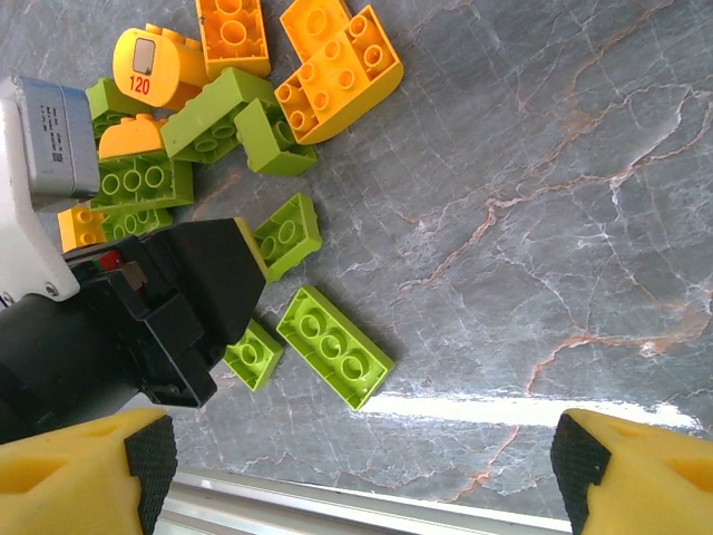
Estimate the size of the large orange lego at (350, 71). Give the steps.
Real span ≈ 6.0 cm
Edges: (288, 123), (389, 40)
Apparent span = √((389 − 288)² + (123 − 40)²) = 131 px
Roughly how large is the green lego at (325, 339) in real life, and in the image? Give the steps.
Real span ≈ 6.4 cm
Edges: (289, 306), (376, 388)
Apparent span = √((376 − 289)² + (388 − 306)²) = 120 px
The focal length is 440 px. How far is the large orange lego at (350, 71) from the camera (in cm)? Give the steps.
Distance = focal length × real span / apparent span = 440 × 6.0 / 131 = 20.2 cm
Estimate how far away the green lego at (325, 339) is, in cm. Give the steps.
Distance = focal length × real span / apparent span = 440 × 6.4 / 120 = 23.5 cm
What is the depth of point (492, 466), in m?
0.202
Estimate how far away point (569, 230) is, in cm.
17.7
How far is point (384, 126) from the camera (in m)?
0.214
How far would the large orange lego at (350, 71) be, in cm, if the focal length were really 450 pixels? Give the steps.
Distance = focal length × real span / apparent span = 450 × 6.0 / 131 = 20.6 cm
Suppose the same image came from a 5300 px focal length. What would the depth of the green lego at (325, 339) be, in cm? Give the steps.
Distance = focal length × real span / apparent span = 5300 × 6.4 / 120 = 282.7 cm
